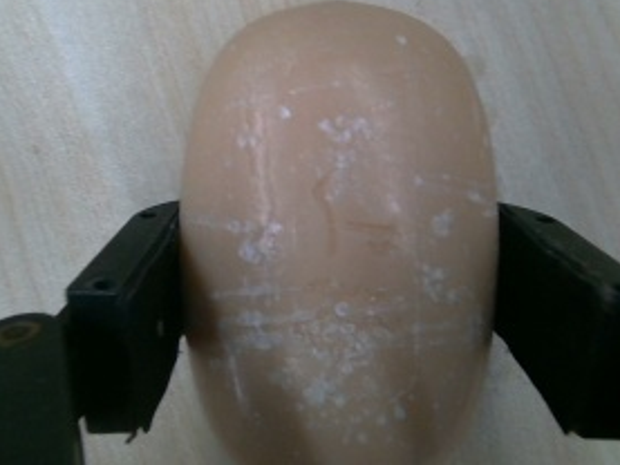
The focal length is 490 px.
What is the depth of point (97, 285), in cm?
6.6
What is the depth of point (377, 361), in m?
0.07
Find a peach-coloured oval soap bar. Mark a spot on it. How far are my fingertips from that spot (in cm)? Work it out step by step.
Where the fingertips would meet: pixel (328, 224), depth ≈ 11.2 cm
Peach-coloured oval soap bar: pixel (341, 229), depth ≈ 6.8 cm
Ahead = object depth - fingertip depth = 6.8 - 11.2 = -4.4 cm
Right of the fingertips ≈ -0.2 cm
Down from the fingertips ≈ -0.2 cm
Straight-line distance = √(ahead² + right² + down²) = √((-4.4)² + (-0.2)² + (-0.2)²) = 4.4 cm
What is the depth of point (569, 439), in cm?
11.1
